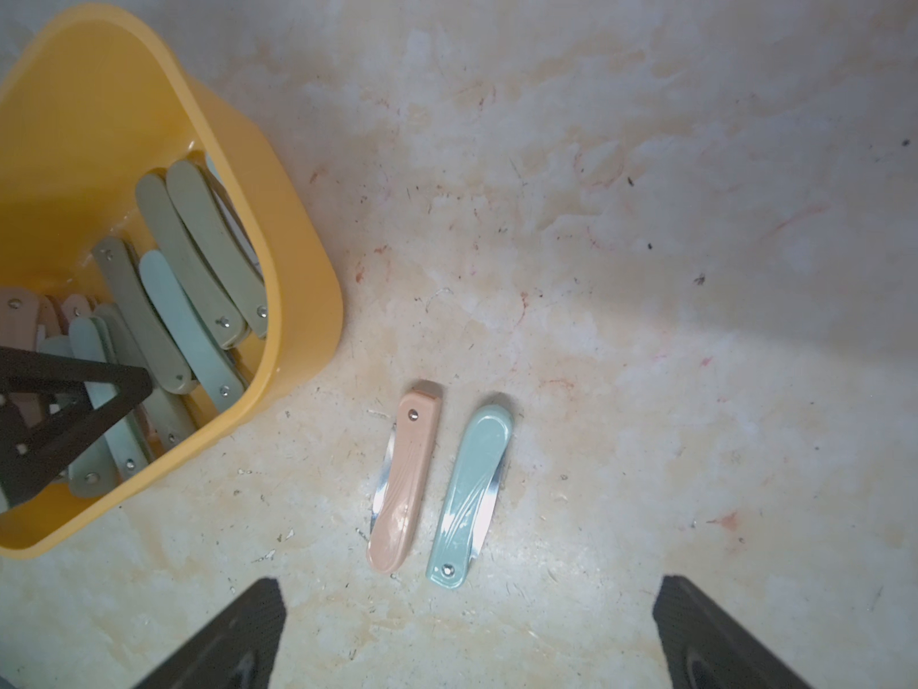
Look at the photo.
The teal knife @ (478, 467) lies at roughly 19.3 centimetres from the camera.
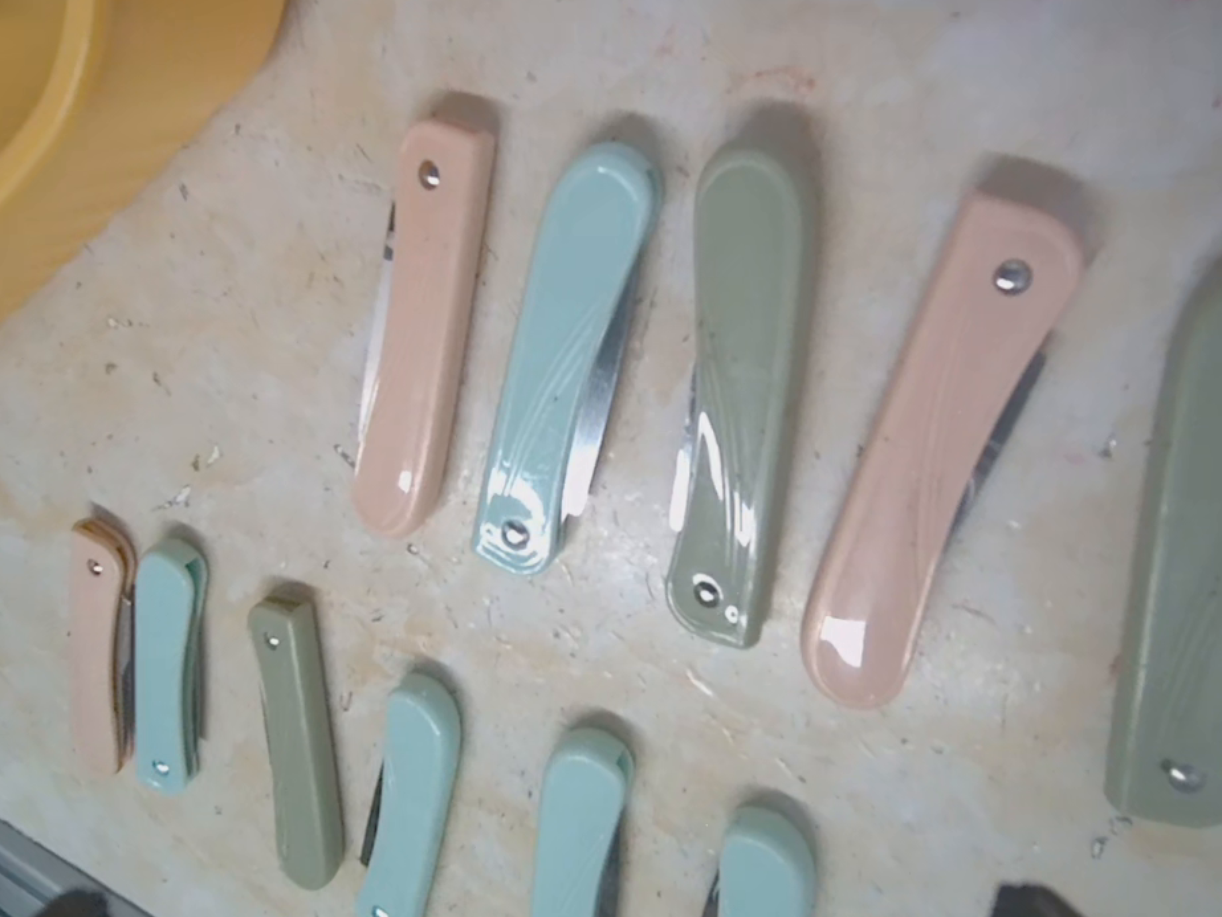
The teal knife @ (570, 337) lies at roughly 19.2 centimetres from the camera.
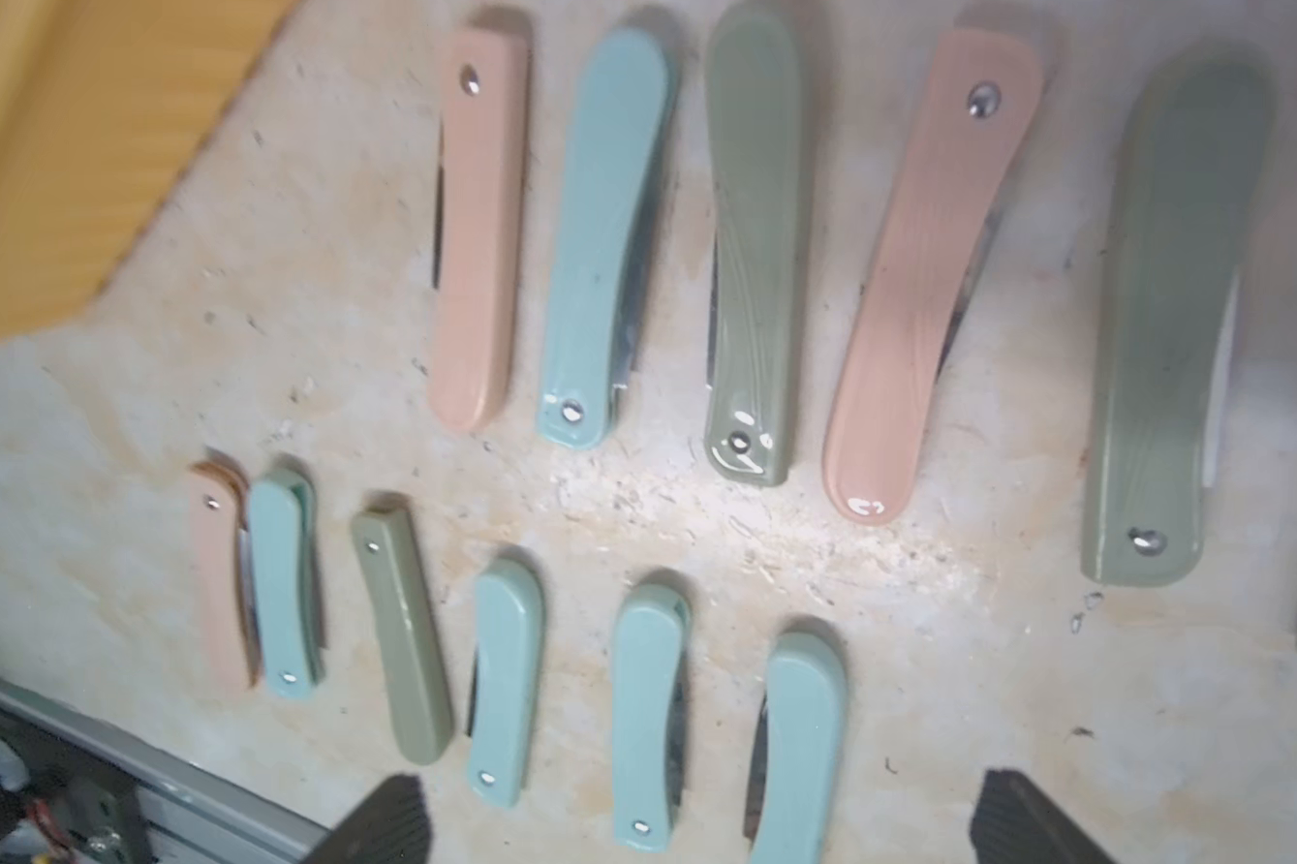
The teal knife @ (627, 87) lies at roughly 14.5 centimetres from the camera.
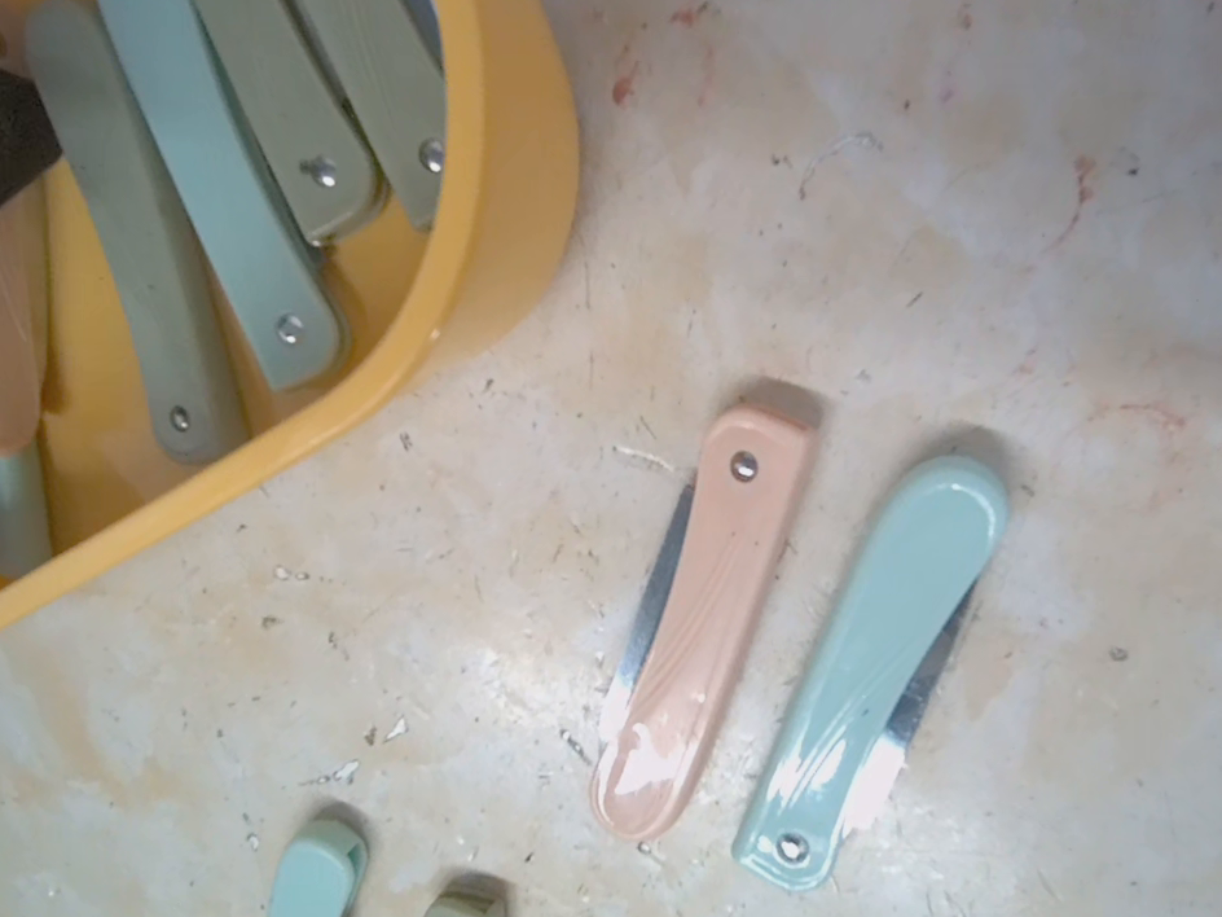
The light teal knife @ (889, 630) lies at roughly 17.5 centimetres from the camera.
